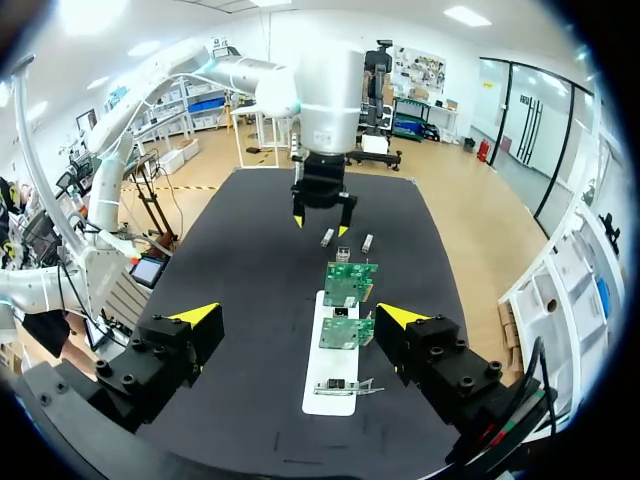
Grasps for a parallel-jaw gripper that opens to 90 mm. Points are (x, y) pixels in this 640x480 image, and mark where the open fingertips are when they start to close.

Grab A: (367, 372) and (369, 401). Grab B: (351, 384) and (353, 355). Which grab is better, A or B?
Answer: A

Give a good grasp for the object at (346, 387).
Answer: [[346, 401], [349, 372]]

